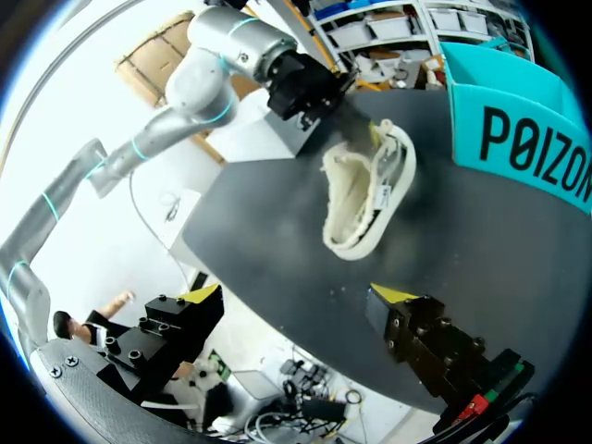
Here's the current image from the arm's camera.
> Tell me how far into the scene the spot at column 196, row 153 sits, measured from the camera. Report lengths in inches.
It's about 53.7 in away.
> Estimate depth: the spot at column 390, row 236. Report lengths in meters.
Somewhere near 0.265 m.
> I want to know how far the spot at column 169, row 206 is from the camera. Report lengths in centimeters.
It's about 131.9 cm away.
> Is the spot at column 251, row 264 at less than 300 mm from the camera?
No.
